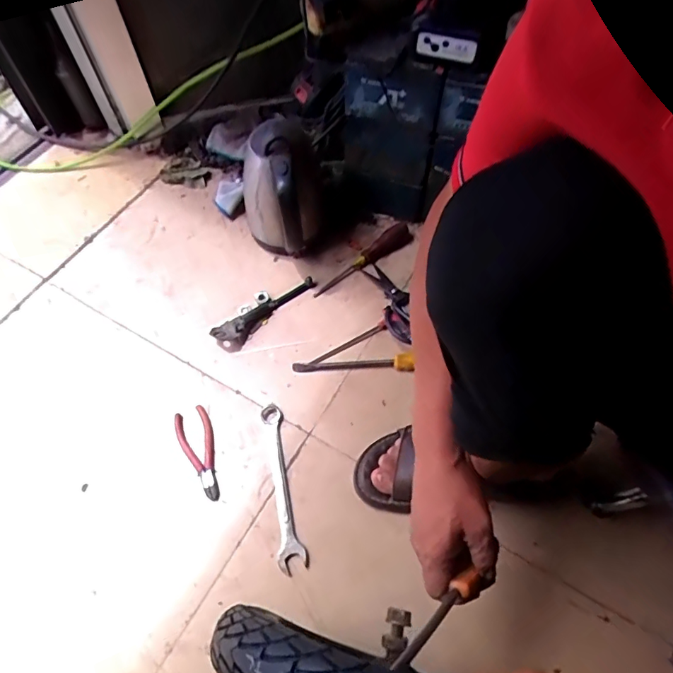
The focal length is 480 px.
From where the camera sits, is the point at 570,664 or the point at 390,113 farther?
the point at 390,113

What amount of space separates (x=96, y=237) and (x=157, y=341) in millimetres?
281

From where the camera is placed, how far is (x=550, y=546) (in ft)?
2.24

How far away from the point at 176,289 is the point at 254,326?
0.613 ft

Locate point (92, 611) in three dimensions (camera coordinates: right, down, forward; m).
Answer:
(-0.322, 0.363, 0.635)

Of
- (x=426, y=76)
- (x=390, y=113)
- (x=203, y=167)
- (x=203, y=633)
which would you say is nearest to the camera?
(x=203, y=633)

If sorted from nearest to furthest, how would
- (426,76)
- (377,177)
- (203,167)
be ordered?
1. (426,76)
2. (377,177)
3. (203,167)

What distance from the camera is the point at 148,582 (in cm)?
65.0

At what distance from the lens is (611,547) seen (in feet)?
2.27

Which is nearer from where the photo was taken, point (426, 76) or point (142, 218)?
point (426, 76)

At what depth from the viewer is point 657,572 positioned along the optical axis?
0.67 metres

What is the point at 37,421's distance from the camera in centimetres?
74.7

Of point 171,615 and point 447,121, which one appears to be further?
point 447,121

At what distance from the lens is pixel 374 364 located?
80.1 centimetres

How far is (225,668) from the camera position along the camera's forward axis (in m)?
0.37

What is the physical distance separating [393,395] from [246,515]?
0.940ft

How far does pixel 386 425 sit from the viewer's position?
0.76m

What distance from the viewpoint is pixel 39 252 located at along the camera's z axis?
3.329 ft

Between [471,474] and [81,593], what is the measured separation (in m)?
0.55

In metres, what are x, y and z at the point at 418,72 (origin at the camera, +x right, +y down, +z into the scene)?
(0.122, -0.395, 0.720)

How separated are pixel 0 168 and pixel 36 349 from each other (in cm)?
53.4

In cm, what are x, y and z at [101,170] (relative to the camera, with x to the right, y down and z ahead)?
(-52.2, -37.0, 106.9)

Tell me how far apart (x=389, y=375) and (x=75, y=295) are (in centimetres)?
59.7
